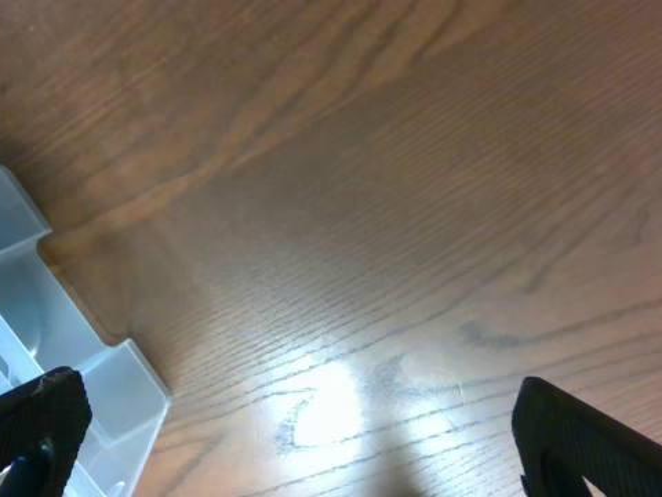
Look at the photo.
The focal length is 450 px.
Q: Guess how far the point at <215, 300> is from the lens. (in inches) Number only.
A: 13.2
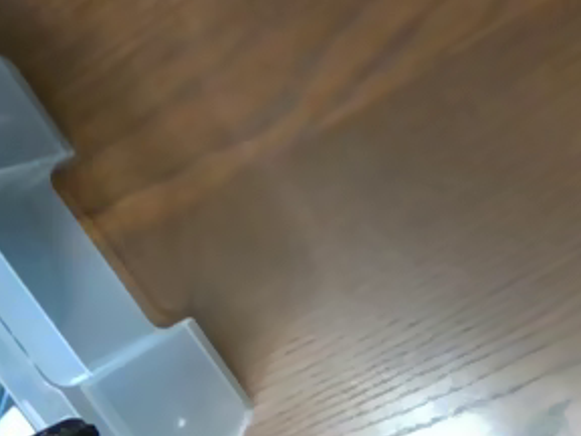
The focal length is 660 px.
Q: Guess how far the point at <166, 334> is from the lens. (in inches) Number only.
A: 13.7
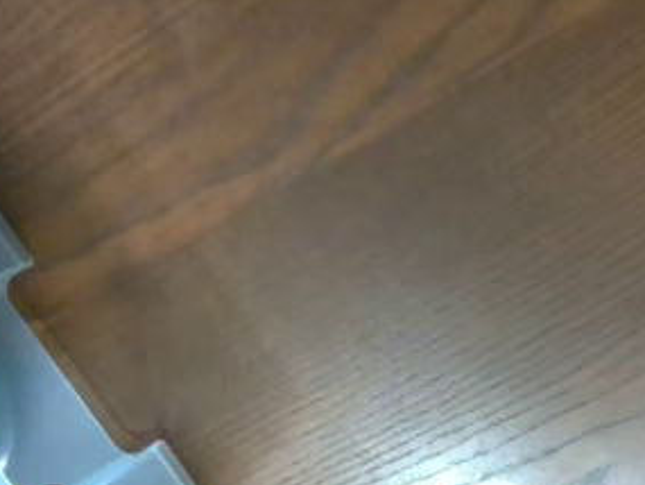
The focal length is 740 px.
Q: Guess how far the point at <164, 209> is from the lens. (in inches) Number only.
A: 13.6
